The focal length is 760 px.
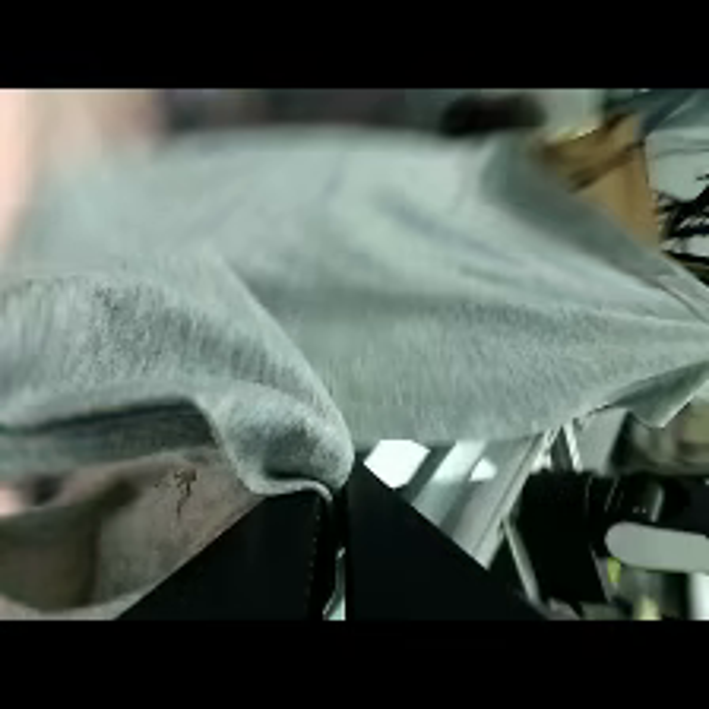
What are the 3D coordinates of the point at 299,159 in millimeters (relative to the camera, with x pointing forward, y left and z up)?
(504, 21, 137)

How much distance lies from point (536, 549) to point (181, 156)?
579 mm

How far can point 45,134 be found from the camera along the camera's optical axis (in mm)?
360

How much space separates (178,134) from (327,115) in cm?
14.6

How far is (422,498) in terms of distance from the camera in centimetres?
67.5

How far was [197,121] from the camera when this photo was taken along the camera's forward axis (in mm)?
437

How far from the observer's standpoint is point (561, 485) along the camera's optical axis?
79.2cm

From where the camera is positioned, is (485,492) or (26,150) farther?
(485,492)

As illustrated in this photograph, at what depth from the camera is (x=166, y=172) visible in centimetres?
41.7

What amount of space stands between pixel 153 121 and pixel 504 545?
1.859 ft

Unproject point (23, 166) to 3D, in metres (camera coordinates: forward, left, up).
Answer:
(0.351, 0.142, 0.093)

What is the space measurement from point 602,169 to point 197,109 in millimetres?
569

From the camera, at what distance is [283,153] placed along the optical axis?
1.619 ft

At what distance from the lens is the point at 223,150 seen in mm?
451

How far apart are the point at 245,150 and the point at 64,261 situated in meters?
0.152

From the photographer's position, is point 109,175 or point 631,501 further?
point 631,501

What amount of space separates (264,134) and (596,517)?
51.1cm

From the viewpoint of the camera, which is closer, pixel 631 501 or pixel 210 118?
pixel 210 118

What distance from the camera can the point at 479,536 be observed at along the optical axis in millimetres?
753

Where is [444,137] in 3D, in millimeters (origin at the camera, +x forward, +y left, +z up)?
(678, -102, 204)

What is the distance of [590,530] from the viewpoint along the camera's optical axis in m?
0.760
